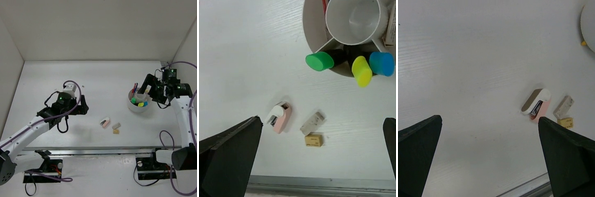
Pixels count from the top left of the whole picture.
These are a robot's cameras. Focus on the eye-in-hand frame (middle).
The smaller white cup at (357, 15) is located 21.1 cm from the end effector's fingertips.
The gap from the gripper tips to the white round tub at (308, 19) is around 17.3 cm.
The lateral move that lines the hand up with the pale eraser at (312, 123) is 1.7 cm left.
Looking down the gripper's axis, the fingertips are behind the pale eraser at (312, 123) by 13.8 cm.
